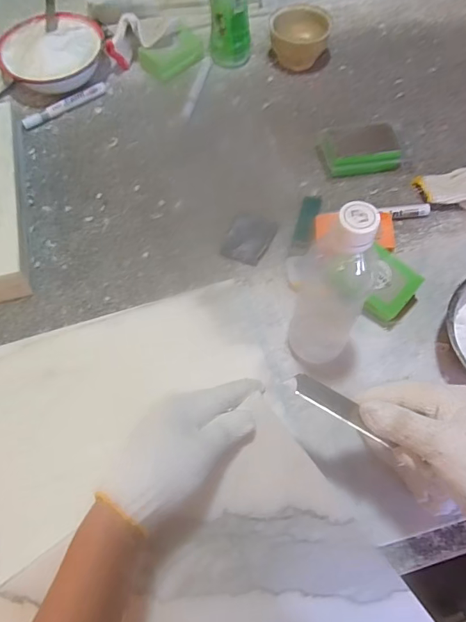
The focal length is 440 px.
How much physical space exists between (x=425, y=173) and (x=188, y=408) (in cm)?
50.4

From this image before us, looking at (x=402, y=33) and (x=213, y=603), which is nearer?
(x=213, y=603)

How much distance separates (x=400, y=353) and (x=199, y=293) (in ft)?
0.787

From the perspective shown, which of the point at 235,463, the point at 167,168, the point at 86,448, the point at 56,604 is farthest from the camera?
the point at 167,168

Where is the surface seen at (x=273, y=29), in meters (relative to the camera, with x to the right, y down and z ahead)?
(0.063, -0.430, 0.715)

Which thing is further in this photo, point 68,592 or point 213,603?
point 213,603

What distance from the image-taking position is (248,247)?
56.7 cm

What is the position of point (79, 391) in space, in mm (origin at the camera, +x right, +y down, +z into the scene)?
(-166, 88, 468)

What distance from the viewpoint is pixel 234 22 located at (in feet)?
2.315

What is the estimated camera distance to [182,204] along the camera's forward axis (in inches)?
24.65

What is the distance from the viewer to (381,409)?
0.316 m

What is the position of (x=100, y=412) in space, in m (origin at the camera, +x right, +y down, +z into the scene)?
(-0.140, 0.109, 0.457)

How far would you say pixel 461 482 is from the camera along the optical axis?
27.8 cm

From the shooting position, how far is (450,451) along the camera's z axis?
280 mm

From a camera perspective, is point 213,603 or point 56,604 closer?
point 56,604

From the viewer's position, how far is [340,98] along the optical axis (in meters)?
0.716

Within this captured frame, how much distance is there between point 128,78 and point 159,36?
7.7cm

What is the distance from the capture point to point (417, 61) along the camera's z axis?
754 millimetres

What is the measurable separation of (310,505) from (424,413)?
12.9cm

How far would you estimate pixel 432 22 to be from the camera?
801mm

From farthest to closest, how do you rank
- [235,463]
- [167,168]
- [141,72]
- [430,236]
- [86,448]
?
1. [141,72]
2. [167,168]
3. [430,236]
4. [86,448]
5. [235,463]

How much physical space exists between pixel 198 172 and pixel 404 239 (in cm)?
30.4

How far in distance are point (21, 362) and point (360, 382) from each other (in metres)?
0.374
